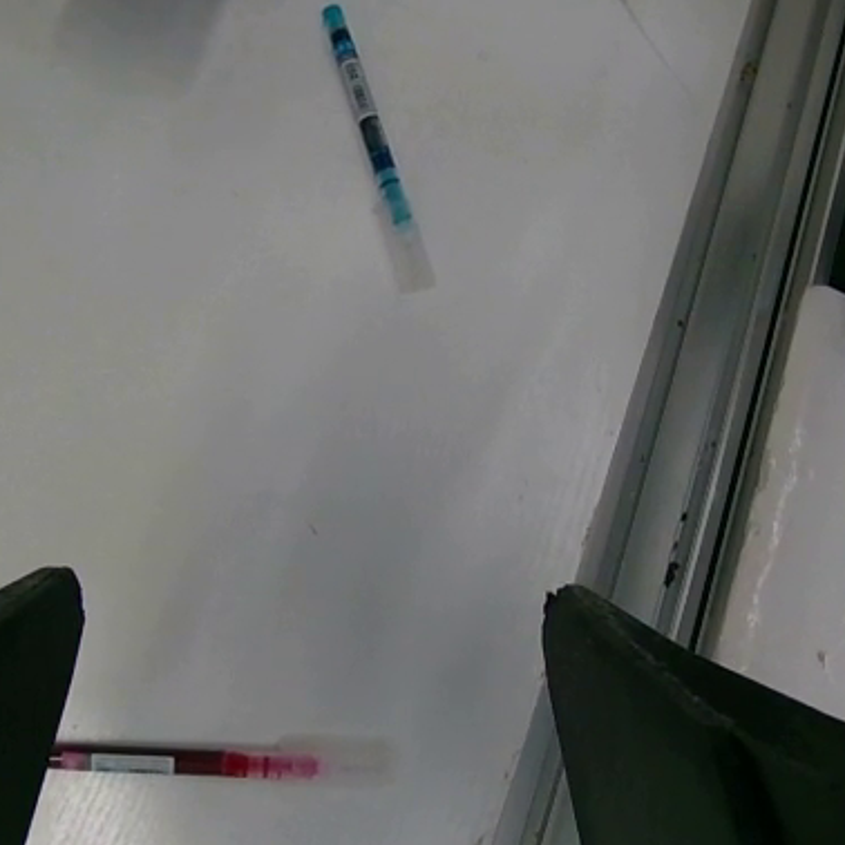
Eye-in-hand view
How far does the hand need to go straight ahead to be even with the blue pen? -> Roughly 28.7cm
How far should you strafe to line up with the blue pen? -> 1.6cm right
